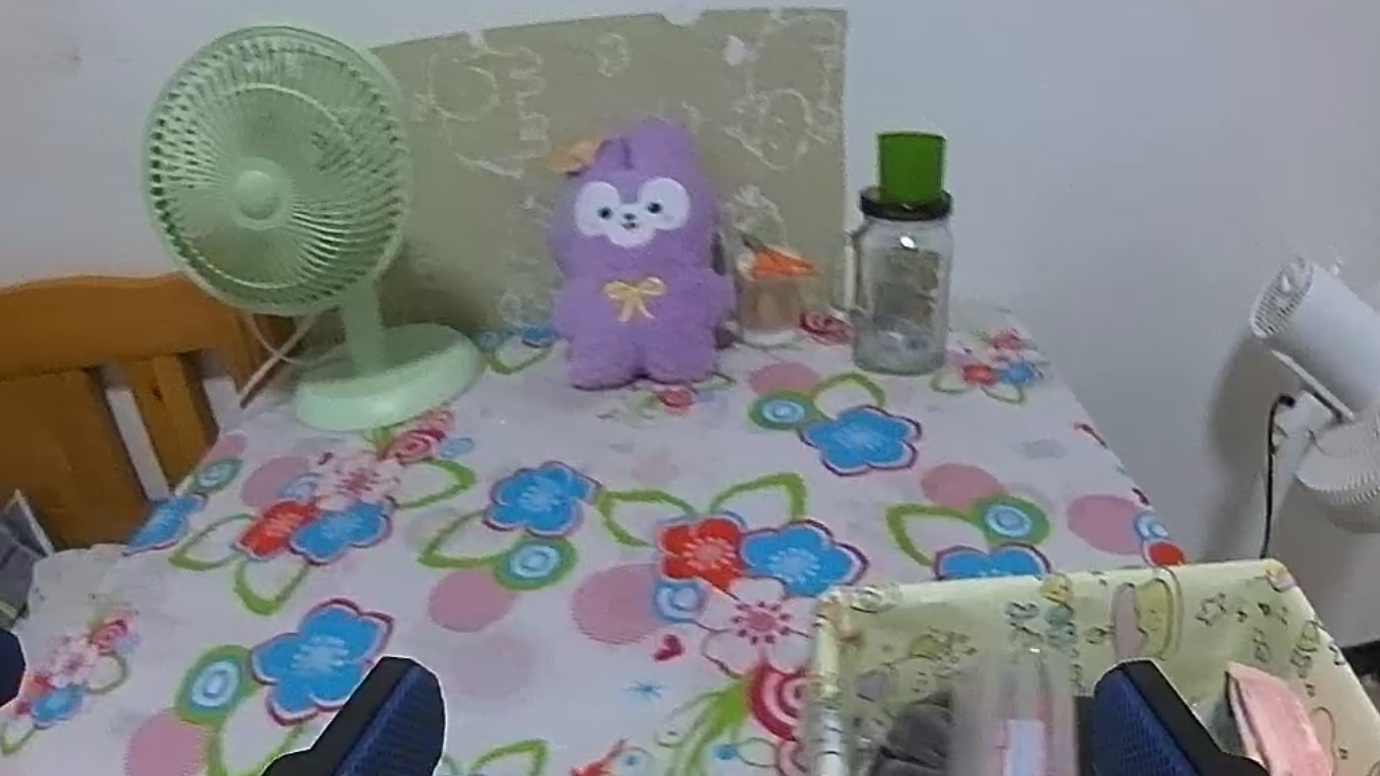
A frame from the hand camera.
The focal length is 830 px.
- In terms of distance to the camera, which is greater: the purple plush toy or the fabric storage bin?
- That would be the purple plush toy.
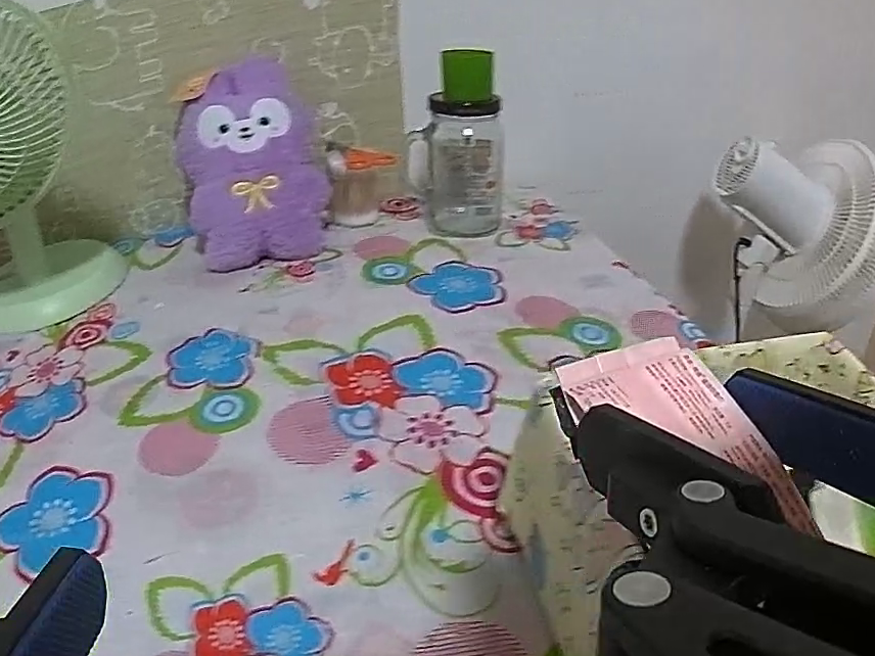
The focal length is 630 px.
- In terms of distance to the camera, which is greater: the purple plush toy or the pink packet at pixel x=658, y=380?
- That would be the purple plush toy.
